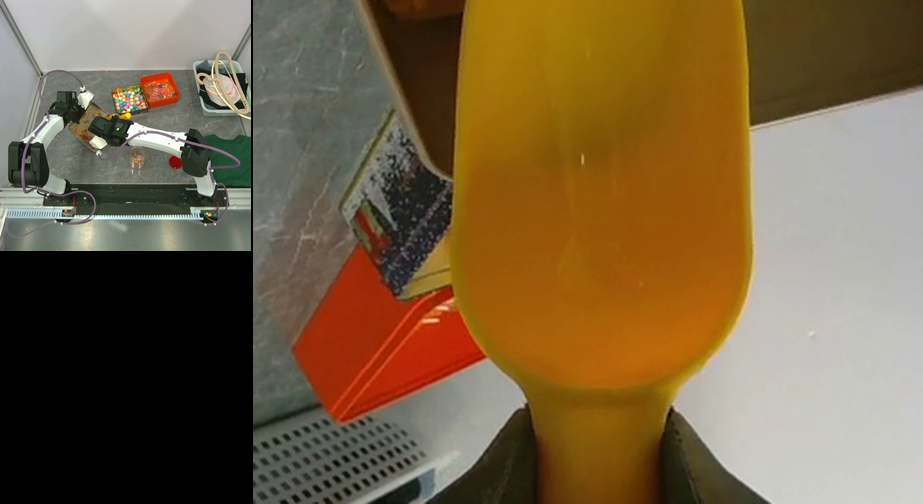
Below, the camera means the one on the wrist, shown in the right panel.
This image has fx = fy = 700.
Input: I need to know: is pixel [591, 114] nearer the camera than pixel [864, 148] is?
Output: Yes.
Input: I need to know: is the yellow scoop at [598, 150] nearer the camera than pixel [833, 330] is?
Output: Yes.
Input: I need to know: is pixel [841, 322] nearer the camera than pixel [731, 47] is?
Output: No.
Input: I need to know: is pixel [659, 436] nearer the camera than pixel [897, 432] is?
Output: Yes.
